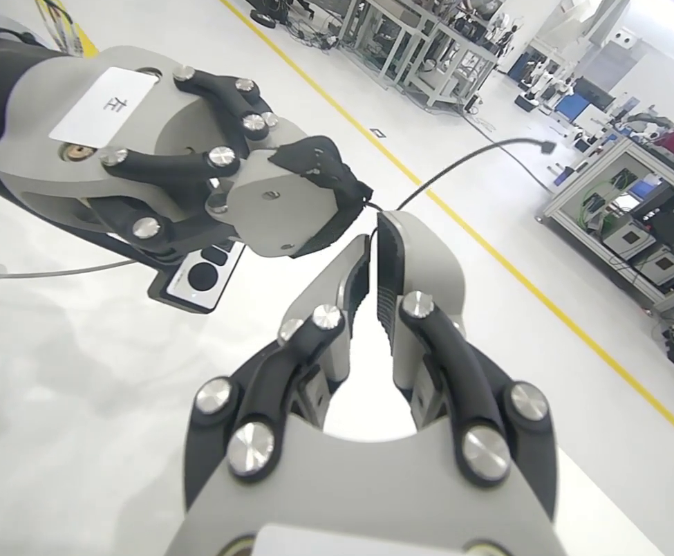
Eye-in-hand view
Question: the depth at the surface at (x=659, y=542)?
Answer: 124 centimetres.

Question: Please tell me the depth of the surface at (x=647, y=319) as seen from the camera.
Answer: 236 centimetres.

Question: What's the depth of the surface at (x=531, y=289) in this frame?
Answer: 192 centimetres.

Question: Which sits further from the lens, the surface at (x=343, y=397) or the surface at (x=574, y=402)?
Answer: The surface at (x=574, y=402).

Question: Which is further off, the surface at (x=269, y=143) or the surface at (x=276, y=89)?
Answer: The surface at (x=276, y=89).

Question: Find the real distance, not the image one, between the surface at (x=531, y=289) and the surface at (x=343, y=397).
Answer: 204 centimetres.

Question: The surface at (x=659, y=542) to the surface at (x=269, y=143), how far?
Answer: 203 centimetres.

